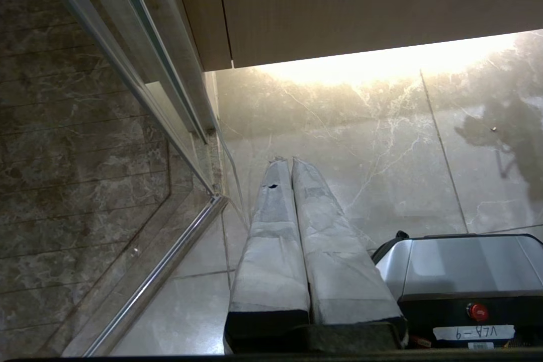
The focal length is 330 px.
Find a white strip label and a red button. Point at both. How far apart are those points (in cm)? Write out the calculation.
White strip label: at (473, 332), depth ~ 51.9 cm
Red button: at (477, 312), depth ~ 51.7 cm
Offset across the image ~ 3.2 cm
Depth offset = 51.9 - 51.7 = 0.2 cm
Distance = sqrt(offset across the image**2 + depth offset**2) = sqrt(3.2**2 + 0.2**2) = 3.2 cm
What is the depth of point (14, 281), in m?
0.750
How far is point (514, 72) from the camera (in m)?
0.893
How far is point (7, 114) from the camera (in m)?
0.864
